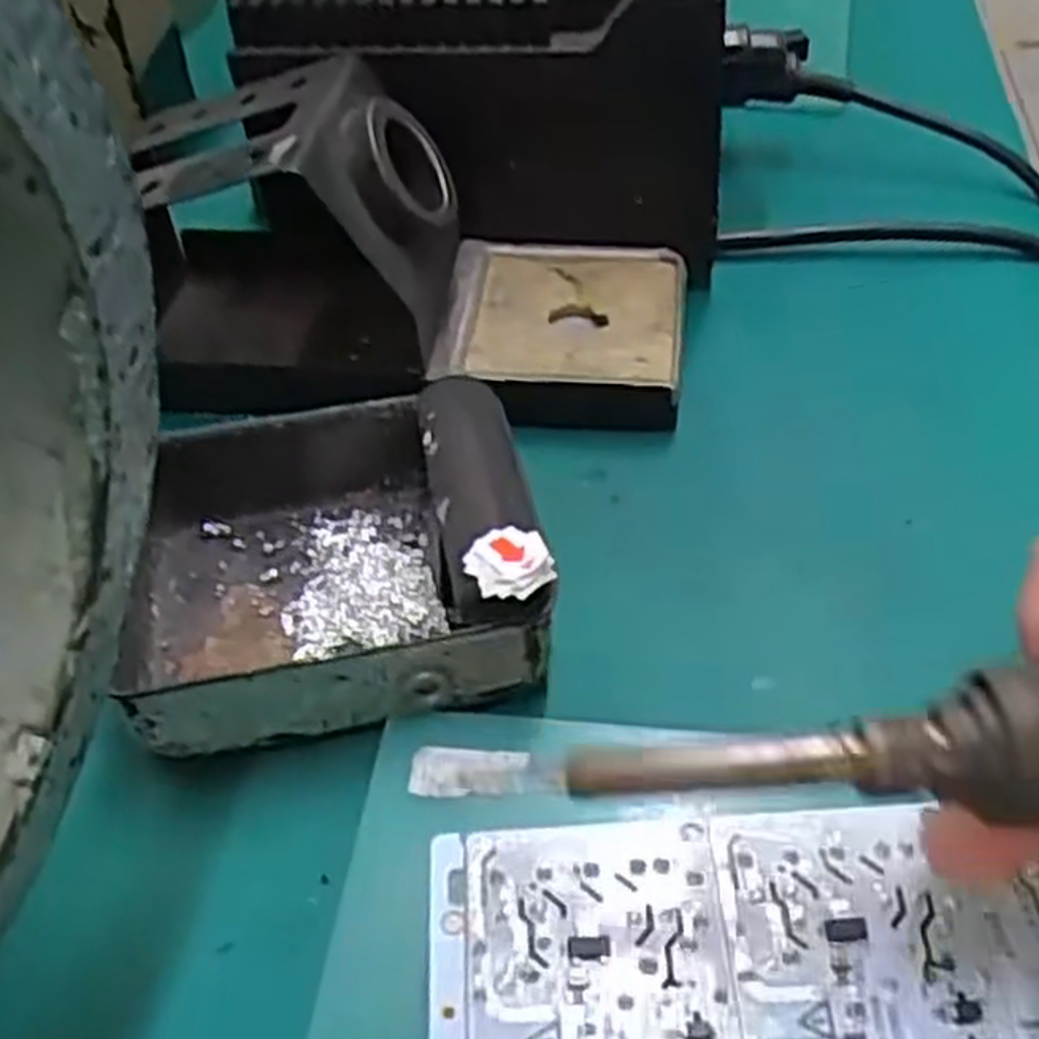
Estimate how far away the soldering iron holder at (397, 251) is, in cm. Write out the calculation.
Endpoints: (149, 240), (684, 264)
True size ≈ 14.8 cm
Size in pixels = √((684 - 149)² + (264 - 240)²) = 536 px
Focal length ≈ 1100 px
Depth = focal length · true size / size in pixels = 1100 · 14.8 / 536 = 30.4 cm
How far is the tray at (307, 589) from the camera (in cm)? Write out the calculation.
Endpoints: (114, 670), (556, 583)
True size ≈ 10.1 cm
Size in pixels = √((556 - 114)² + (670 - 583)²) = 450 px
Depth = focal length · true size / size in pixels = 1100 · 10.1 / 450 = 24.7 cm
